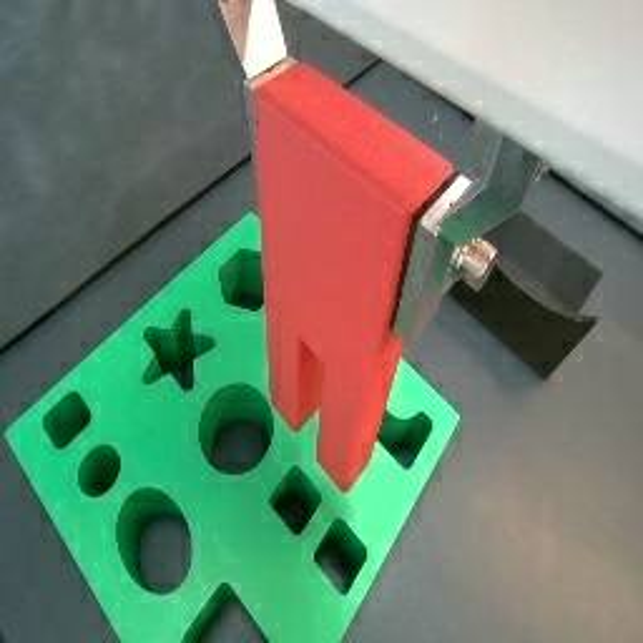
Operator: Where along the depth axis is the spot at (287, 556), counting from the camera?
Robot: approx. 9.8 inches
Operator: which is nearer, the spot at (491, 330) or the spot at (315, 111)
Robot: the spot at (315, 111)
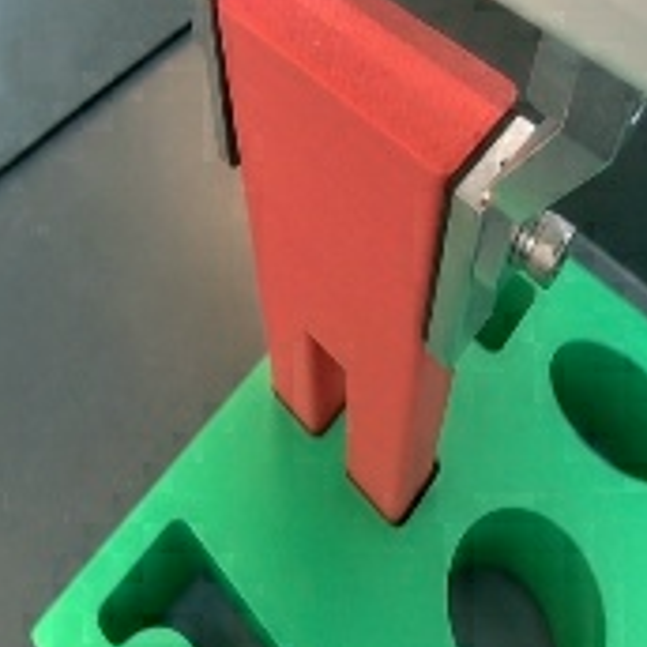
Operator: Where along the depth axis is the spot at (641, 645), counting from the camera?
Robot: approx. 7.6 inches
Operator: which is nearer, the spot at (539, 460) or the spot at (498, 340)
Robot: the spot at (539, 460)
